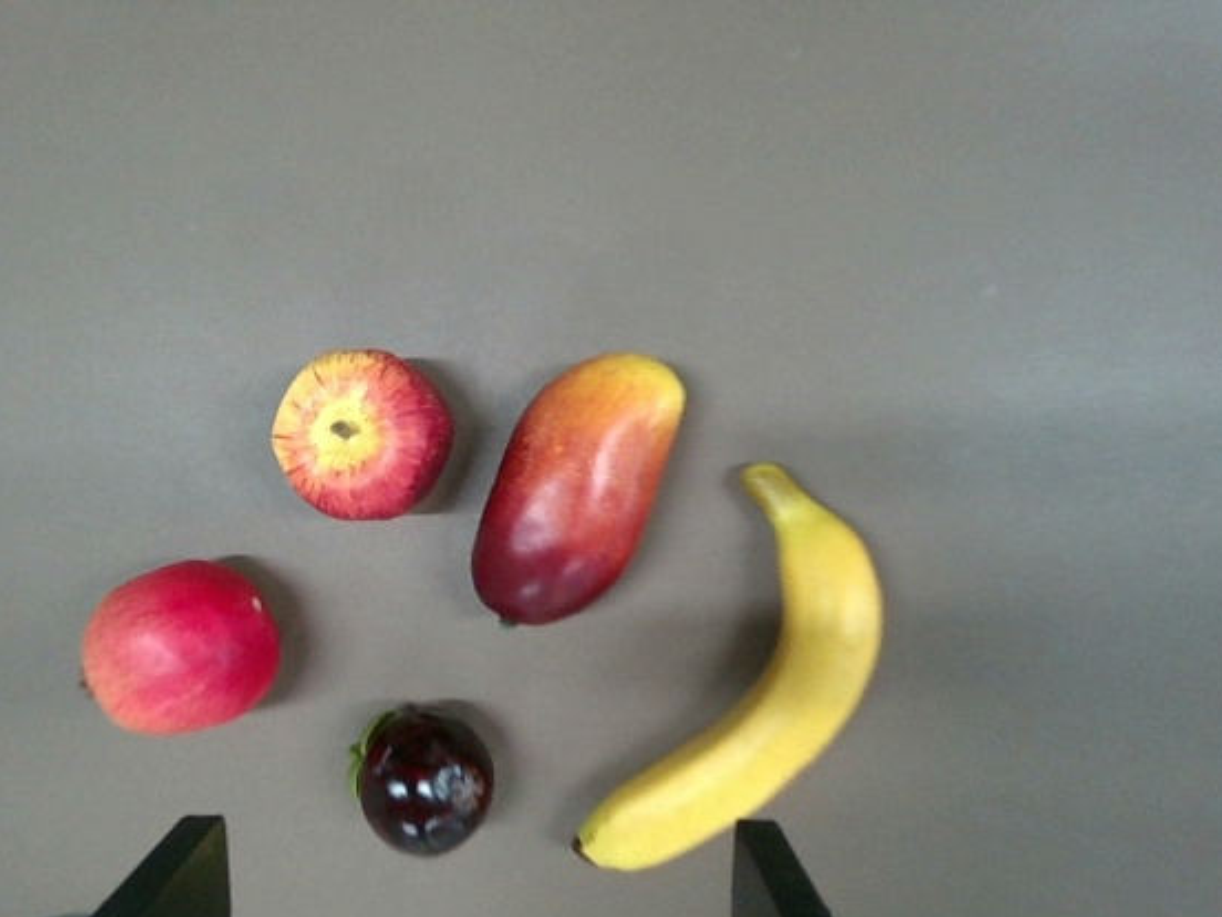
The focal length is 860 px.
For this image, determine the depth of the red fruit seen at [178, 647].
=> around 34.7 centimetres
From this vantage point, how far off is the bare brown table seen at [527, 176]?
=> around 37.5 centimetres
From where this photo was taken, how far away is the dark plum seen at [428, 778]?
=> around 35.8 centimetres
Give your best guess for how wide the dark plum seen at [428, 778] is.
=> around 6.1 centimetres
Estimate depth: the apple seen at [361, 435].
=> around 33.3 centimetres
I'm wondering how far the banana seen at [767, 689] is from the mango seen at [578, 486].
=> around 11.8 centimetres
